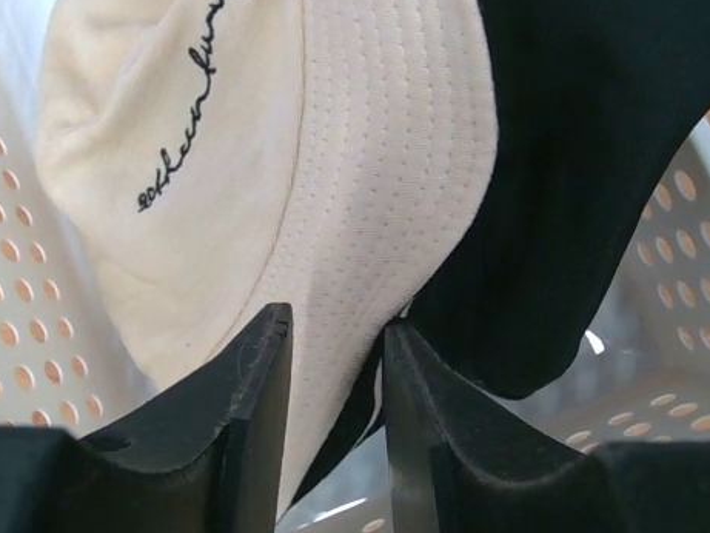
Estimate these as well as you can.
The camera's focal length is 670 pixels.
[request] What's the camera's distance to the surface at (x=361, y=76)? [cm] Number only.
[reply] 12.8
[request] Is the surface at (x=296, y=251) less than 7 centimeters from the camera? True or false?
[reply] False
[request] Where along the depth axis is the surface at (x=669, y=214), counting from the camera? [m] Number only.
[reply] 0.190
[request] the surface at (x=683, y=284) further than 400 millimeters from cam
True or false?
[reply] False
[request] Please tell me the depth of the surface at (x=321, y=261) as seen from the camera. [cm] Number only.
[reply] 14.2
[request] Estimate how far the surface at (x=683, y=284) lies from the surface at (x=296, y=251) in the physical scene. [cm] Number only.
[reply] 12.5
